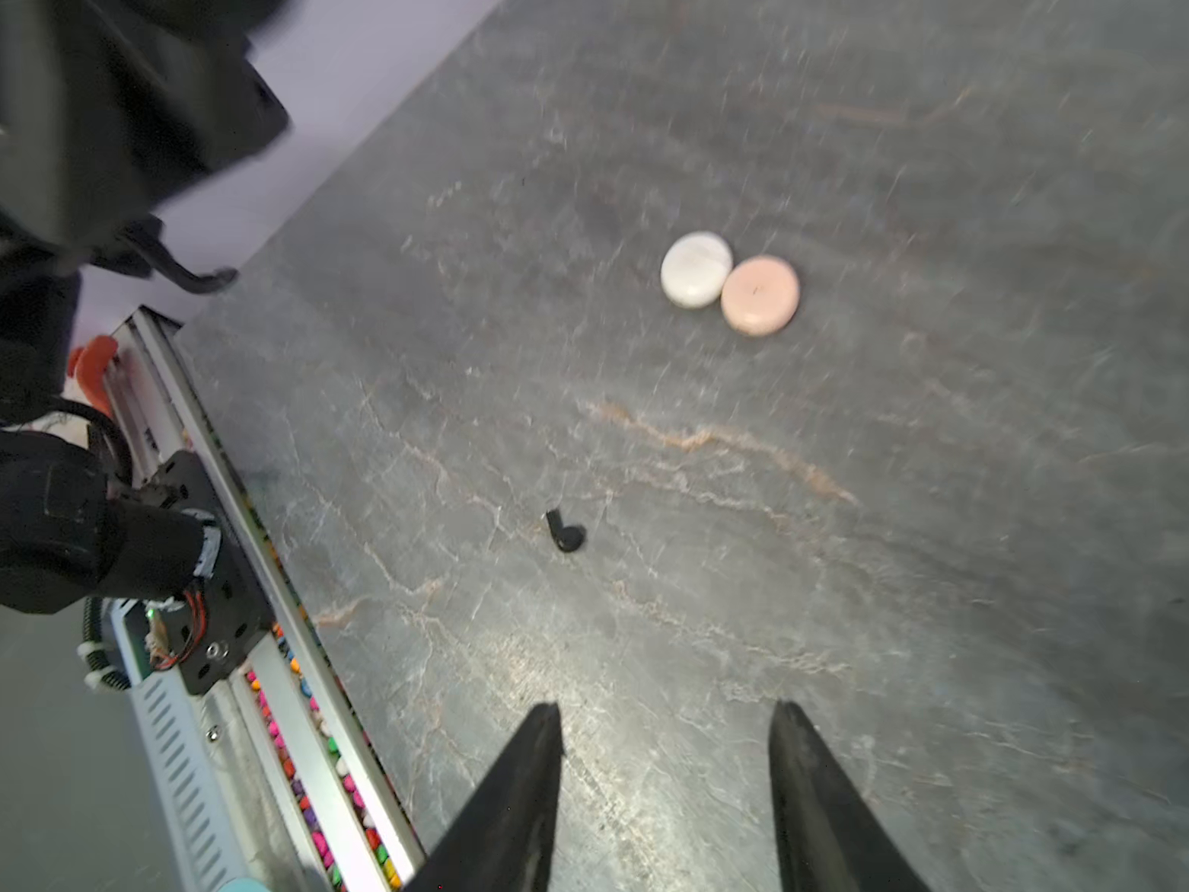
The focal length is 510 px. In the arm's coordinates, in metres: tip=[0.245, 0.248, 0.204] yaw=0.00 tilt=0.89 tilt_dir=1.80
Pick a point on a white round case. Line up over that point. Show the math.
White round case: at (696, 269)
Where the gripper would land: (761, 696)
Gap right in the picture ~ -0.025 m
Gap up in the picture ~ 0.247 m
Picture right, in the arm's axes = (cos(yaw), sin(yaw)) = (cos(0.00), sin(0.00)) = (1.000, 0.000)
Picture up, in the arm's axes = (-sin(yaw), cos(yaw)) = (0.000, 1.000)
Move = gap right * picture right + gap up * picture up = -0.025 * (1.000, 0.000) + 0.247 * (0.000, 1.000) = (-0.025, 0.247) m
New position = tip + move = (0.245, 0.248) + (-0.025, 0.247) = (0.220, 0.495) m
Distance to move = sqrt((-0.025)**2 + 0.247**2) = 0.248 m
Lined up already (within 0.02 m)? 0.248 >= 0.02, so no
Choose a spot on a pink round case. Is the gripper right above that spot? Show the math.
Pink round case: at (760, 294)
Where the gripper would land: (761, 696)
Gap right in the picture ~ 0.017 m
Gap up in the picture ~ 0.218 m
Picture right, in the arm's axes = (cos(yaw), sin(yaw)) = (cos(0.00), sin(0.00)) = (1.000, 0.000)
Picture up, in the arm's axes = (-sin(yaw), cos(yaw)) = (0.000, 1.000)
Move = gap right * picture right + gap up * picture up = 0.017 * (1.000, 0.000) + 0.218 * (0.000, 1.000) = (0.017, 0.218) m
New position = tip + move = (0.245, 0.248) + (0.017, 0.218) = (0.262, 0.466) m
Distance to move = sqrt(0.017**2 + 0.218**2) = 0.219 m
Lined up (within 0.02 m)? 0.219 >= 0.02, so no
